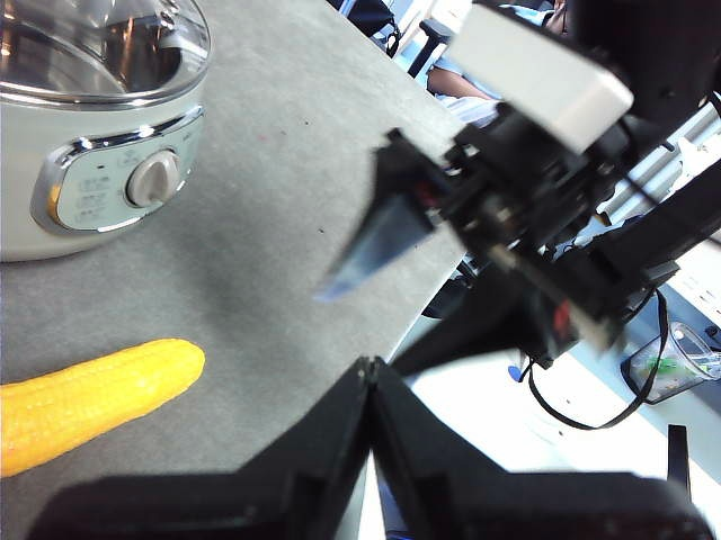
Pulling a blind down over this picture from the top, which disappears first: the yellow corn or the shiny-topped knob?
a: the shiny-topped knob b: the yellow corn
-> a
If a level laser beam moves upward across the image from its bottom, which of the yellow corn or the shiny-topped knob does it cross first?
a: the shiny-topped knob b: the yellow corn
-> b
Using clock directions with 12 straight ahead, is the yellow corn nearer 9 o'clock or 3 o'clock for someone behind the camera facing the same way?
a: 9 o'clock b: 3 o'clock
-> a
